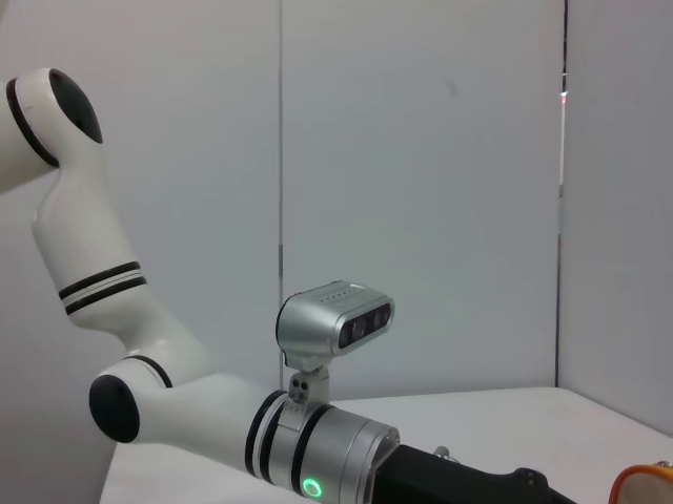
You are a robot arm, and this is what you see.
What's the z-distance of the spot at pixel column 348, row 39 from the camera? approximately 82.3cm
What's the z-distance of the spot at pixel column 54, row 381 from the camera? approximately 77.0cm
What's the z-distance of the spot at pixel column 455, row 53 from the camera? approximately 85.9cm
